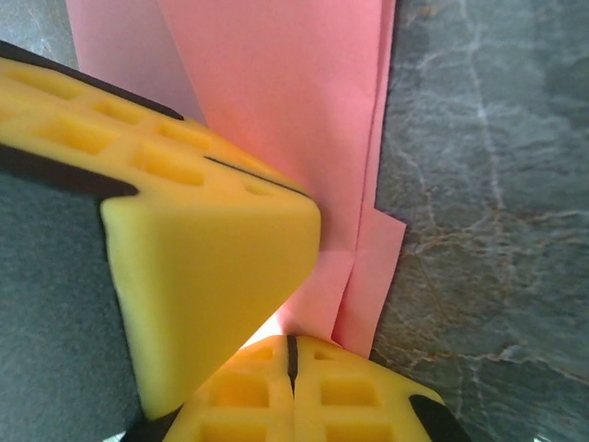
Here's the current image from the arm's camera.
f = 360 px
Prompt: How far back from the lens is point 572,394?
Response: 2.1 in.

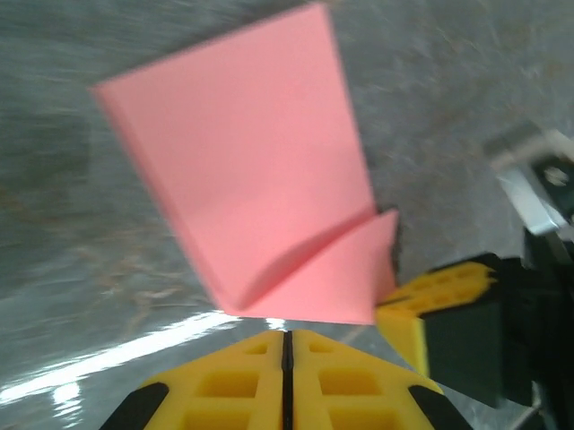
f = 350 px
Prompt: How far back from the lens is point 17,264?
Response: 4.2 in.

